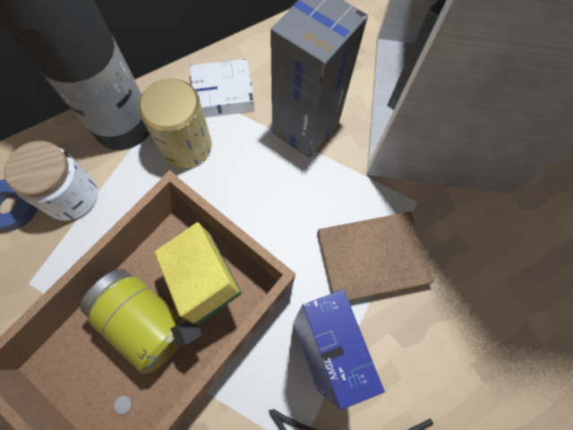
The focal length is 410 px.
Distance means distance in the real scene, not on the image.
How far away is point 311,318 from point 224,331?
21.0cm

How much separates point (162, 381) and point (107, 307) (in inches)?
4.59

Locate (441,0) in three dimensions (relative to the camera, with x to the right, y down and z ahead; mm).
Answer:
(169, -233, 447)

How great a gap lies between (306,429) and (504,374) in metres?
0.254

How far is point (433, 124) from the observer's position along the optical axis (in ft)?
1.485

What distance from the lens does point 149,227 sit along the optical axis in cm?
53.2

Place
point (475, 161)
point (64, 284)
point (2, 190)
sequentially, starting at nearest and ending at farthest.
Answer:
point (64, 284), point (475, 161), point (2, 190)

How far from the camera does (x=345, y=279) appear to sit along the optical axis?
0.519m

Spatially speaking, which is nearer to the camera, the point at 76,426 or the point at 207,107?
the point at 76,426

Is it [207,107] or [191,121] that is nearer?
[191,121]

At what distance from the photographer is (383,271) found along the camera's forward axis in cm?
52.4

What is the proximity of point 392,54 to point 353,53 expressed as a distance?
0.718ft

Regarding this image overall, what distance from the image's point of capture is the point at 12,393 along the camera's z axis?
438mm

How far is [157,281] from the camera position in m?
0.530

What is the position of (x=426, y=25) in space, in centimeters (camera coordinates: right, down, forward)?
(15.7, -21.3, 46.1)

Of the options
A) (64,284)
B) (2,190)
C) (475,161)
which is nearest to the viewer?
(64,284)

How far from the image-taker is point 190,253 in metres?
0.449

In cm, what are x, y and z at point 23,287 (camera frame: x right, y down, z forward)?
(-33.8, 9.3, 52.7)

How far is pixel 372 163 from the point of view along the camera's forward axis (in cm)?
55.6

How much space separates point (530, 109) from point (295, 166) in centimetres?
29.6

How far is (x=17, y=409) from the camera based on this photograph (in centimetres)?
41.8

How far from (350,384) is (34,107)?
0.855 metres
